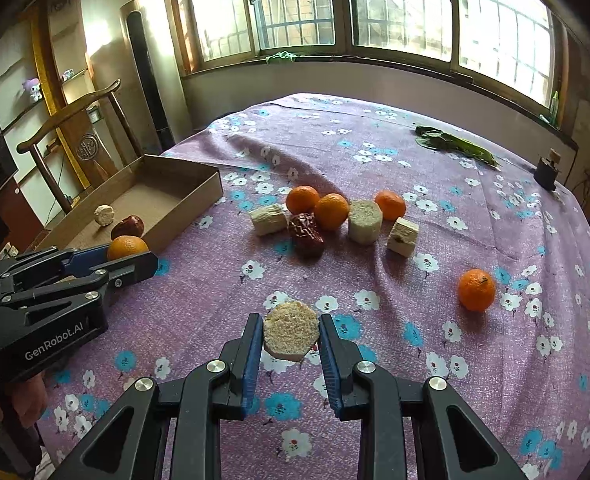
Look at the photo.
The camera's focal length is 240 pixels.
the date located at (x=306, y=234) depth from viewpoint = 0.207 m.
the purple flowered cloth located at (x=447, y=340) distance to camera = 0.148 m.
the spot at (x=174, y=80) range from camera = 1.422 m.
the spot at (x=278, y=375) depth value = 0.145 m.
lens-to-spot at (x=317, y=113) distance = 0.525 m.
